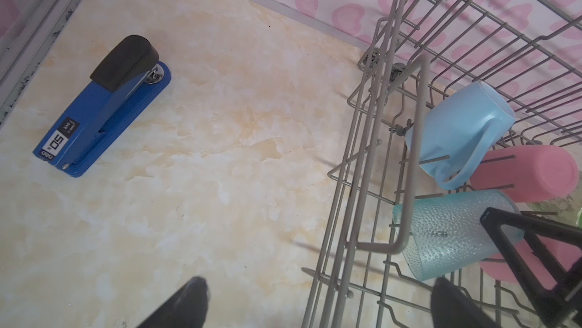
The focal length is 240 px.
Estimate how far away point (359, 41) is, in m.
0.454
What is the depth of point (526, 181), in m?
0.299
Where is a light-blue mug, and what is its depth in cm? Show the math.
Pixel: (469, 121)
Edge pixels: (432, 109), (486, 153)
Size in pixels = sqrt((486 - 432)**2 + (153 - 109)**2) = 70 px
Actual size ~ 7.9 cm
Depth = focal length * actual size / size in pixels = 240 * 7.9 / 70 = 27.1 cm
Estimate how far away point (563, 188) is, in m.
0.287
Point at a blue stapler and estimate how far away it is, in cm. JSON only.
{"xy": [131, 76], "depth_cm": 25.2}
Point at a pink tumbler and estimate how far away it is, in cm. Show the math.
Pixel: (535, 173)
Edge pixels: (524, 145), (524, 202)
Size in pixels = 202 - 145 = 57 px
Actual size ~ 7.0 cm
Depth = focal length * actual size / size in pixels = 240 * 7.0 / 57 = 29.5 cm
